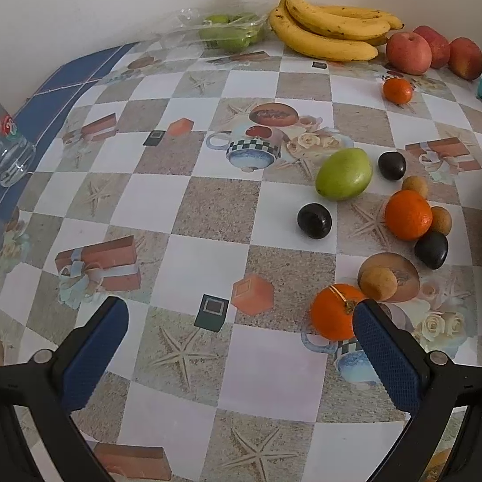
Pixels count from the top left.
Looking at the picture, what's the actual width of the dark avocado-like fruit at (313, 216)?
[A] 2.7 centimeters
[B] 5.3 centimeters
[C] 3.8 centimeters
A
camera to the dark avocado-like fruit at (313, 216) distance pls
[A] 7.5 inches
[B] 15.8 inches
A
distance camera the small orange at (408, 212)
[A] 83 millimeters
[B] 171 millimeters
B
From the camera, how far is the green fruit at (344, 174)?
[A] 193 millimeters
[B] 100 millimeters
A
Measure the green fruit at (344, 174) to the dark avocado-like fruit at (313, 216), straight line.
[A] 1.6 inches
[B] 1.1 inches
A
